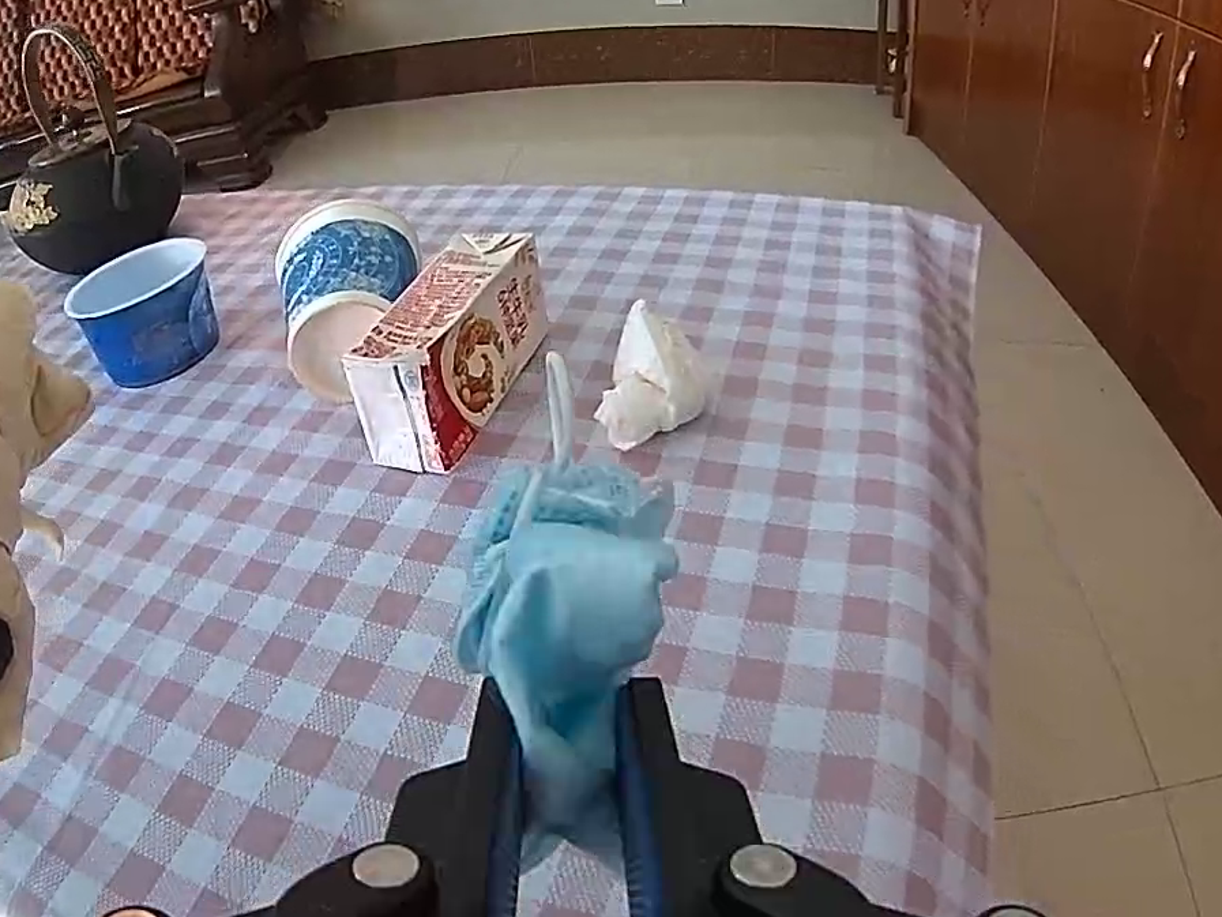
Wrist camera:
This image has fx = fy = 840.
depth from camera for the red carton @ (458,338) approximately 31.1 cm
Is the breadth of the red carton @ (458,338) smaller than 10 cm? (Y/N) Y
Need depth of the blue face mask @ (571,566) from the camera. approximately 10.7 cm
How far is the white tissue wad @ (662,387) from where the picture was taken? approximately 30.2 cm
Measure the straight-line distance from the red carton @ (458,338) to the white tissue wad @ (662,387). approximately 7.9 cm
